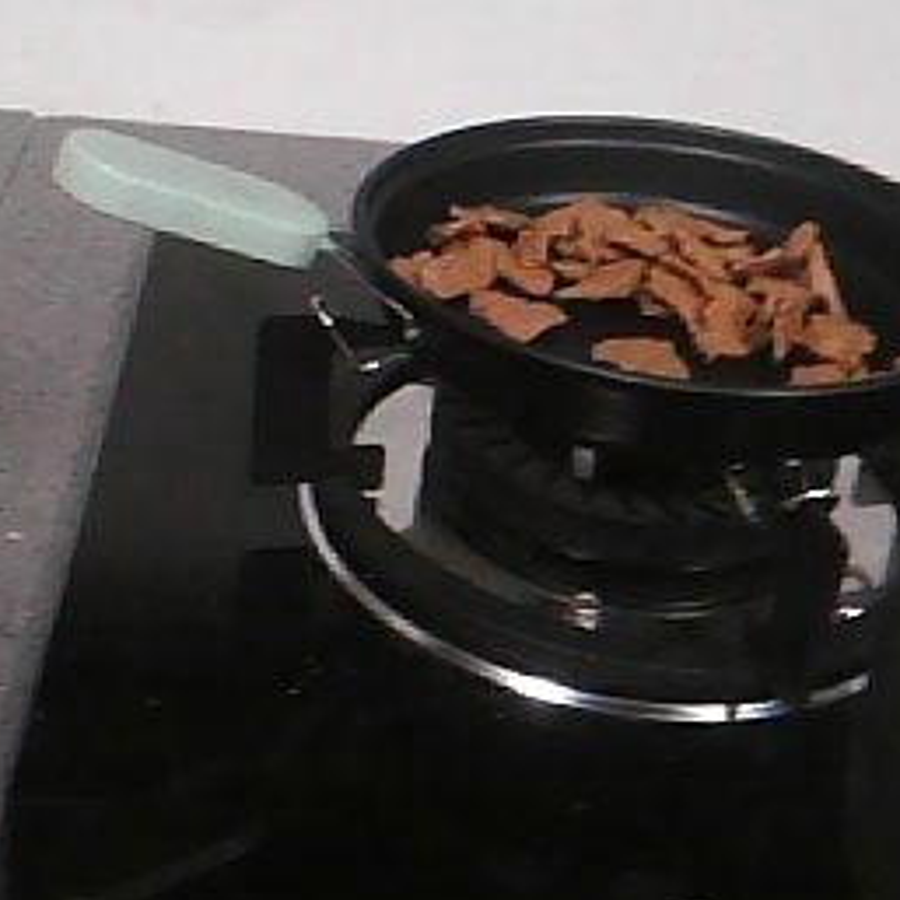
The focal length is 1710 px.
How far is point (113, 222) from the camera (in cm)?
62.5
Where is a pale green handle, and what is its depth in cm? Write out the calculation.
Pixel: (134, 180)
Endpoints: (57, 156), (327, 242)
Span in the image = √((327 - 57)² + (242 - 156)²) = 283 px
Actual span ≈ 6.4 cm
Distance = focal length × actual span / span in the image = 1710 × 6.4 / 283 = 38.7 cm
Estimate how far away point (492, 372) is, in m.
0.39
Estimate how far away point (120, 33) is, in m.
0.69
